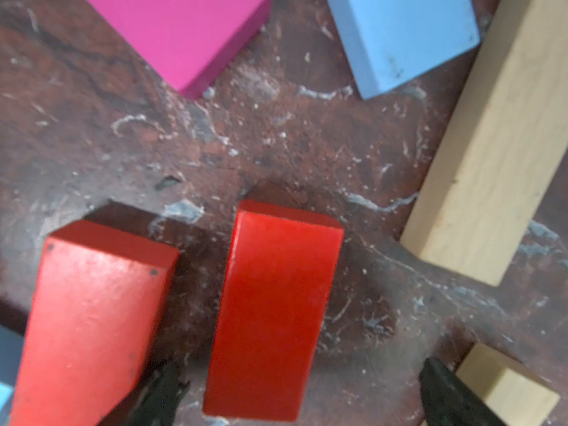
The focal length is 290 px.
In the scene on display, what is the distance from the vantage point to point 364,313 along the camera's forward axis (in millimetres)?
102

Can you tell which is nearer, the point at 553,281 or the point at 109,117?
the point at 109,117

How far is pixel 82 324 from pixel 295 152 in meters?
0.071

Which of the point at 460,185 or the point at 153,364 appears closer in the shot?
the point at 460,185

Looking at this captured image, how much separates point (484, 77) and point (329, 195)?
5.3 cm

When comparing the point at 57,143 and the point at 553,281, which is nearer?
the point at 57,143

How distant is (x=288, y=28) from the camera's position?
0.079 metres

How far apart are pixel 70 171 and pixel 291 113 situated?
64 mm

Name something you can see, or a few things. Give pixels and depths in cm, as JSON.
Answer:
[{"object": "red block", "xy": [276, 307], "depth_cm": 8.1}, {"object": "worktop", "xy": [294, 144], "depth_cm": 8.6}]

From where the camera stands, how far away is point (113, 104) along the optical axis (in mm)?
80

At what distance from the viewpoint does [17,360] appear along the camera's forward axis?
85mm

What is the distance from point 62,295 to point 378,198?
91mm

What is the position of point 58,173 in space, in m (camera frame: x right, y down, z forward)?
(-0.063, -0.010, 0.083)

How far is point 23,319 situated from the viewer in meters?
0.092

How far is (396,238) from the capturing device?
0.096m

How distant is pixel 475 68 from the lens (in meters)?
0.081

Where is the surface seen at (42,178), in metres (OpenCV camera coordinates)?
(-0.067, -0.009, 0.083)

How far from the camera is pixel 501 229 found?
82 mm
